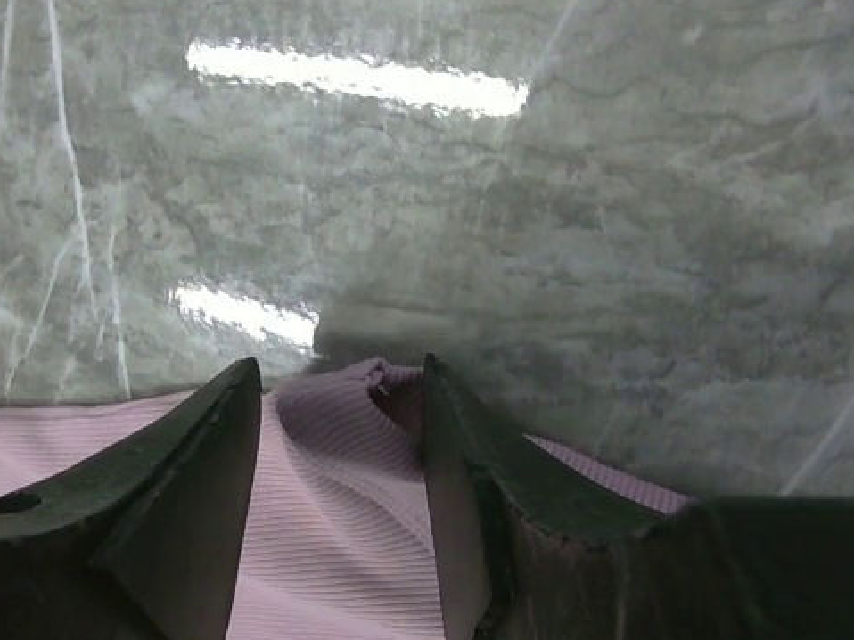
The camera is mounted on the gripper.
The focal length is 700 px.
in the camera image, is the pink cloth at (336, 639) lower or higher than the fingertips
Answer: lower
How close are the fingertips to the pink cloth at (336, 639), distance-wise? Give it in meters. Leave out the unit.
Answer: 0.082
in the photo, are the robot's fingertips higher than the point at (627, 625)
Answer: yes
